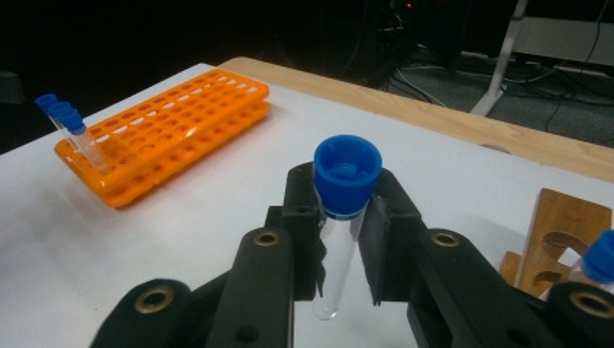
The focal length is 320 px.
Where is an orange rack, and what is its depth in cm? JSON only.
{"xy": [173, 108], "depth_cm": 40.6}
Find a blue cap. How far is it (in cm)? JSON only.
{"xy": [345, 174], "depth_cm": 8.3}
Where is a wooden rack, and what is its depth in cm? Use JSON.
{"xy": [562, 225], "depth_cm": 17.7}
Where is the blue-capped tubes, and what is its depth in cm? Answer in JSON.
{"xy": [65, 121], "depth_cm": 27.1}
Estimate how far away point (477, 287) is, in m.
0.054
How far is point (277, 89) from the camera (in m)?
0.521
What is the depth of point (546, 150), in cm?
38.0
